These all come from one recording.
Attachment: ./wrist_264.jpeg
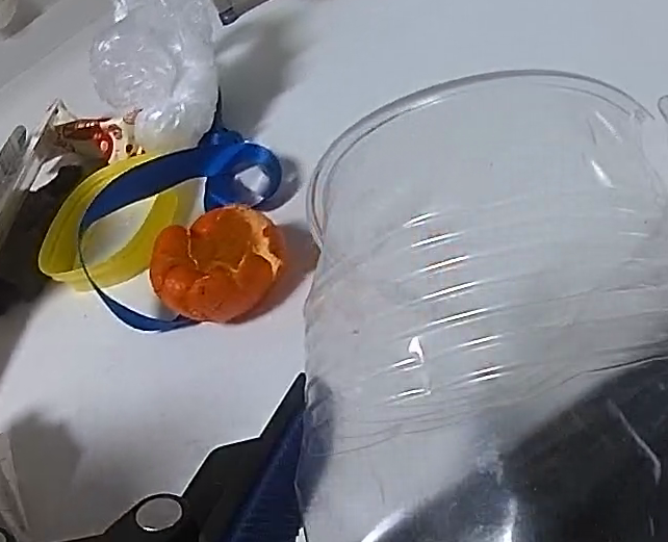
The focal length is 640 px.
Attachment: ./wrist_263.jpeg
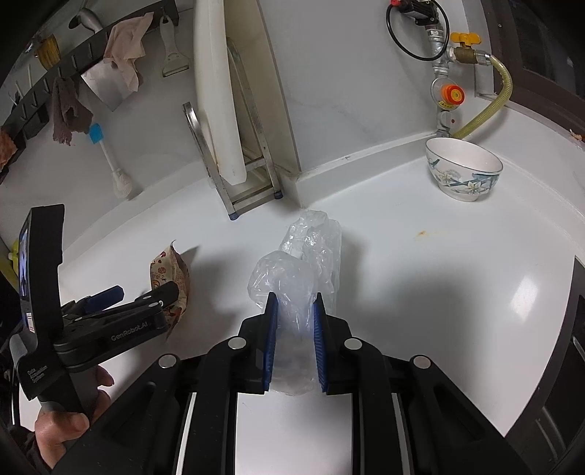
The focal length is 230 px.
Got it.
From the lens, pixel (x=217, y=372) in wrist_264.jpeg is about 22 cm away.
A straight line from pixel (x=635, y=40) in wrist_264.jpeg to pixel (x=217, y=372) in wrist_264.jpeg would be 23 cm long.
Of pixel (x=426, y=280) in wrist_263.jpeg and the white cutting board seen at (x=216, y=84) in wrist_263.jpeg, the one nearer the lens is the white cutting board seen at (x=216, y=84) in wrist_263.jpeg.
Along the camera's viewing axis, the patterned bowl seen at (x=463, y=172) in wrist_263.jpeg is 19 cm out.
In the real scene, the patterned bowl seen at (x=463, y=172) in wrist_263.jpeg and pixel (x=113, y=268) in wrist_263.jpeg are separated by 52 cm, point to point.
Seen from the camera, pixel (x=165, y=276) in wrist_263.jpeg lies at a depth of 21 cm.
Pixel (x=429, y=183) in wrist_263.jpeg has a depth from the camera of 28 cm.
